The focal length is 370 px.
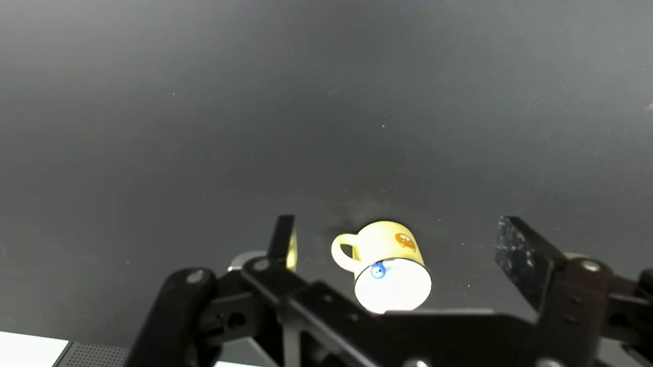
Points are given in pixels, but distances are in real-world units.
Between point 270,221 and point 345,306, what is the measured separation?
42.5 centimetres

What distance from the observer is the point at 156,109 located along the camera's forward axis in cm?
43.0

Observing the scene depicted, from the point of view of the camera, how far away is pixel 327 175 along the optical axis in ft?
1.547

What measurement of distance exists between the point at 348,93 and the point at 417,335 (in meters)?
0.362

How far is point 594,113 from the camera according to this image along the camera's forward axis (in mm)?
437

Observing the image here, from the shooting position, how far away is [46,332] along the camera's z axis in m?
0.612

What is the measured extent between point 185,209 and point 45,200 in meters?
0.180

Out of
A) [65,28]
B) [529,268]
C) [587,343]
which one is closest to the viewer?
[587,343]

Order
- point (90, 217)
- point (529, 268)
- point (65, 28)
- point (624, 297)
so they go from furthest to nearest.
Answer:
point (90, 217), point (65, 28), point (529, 268), point (624, 297)

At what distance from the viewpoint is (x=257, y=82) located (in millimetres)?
416

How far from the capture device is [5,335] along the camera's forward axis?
2.062 ft

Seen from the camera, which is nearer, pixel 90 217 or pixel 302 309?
pixel 302 309

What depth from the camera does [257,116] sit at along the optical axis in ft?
1.424

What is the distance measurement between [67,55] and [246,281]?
424 mm

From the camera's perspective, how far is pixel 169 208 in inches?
19.50

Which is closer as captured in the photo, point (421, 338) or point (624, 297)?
point (421, 338)

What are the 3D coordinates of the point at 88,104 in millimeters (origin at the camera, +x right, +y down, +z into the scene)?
(-275, -92, 428)

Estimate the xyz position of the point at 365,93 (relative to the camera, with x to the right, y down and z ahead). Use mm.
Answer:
(41, -104, 422)

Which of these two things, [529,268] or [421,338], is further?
[529,268]

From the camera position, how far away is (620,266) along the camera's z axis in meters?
0.554

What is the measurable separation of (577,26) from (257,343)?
0.450 meters

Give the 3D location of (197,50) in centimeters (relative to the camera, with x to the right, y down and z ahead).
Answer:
(-14.0, -14.4, 40.0)

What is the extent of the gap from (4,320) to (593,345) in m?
0.795
